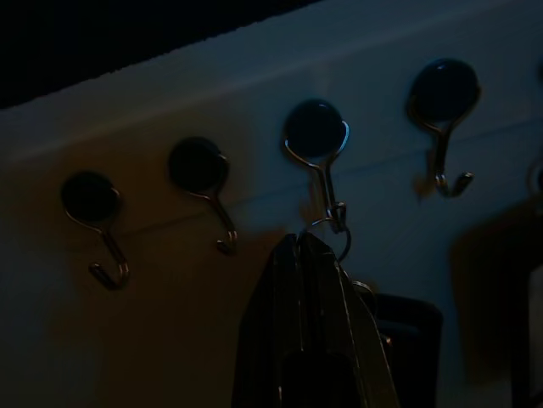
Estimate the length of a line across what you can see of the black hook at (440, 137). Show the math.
Physical size ~ 4.1 cm
Edge pixels: (436, 187), (447, 58)
Size in pixels = sqrt((447 - 436)**2 + (187 - 58)**2) = 129 px
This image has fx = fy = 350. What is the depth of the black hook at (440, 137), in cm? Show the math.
Distance from the camera = focal length * physical size / size in pixels = 350 * 4.1 / 129 = 11.1 cm
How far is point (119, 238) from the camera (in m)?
0.125
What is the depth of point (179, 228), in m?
0.124
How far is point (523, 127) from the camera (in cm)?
11.2
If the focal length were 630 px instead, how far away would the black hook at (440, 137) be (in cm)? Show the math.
Distance from the camera = focal length * physical size / size in pixels = 630 * 4.1 / 129 = 20.0 cm
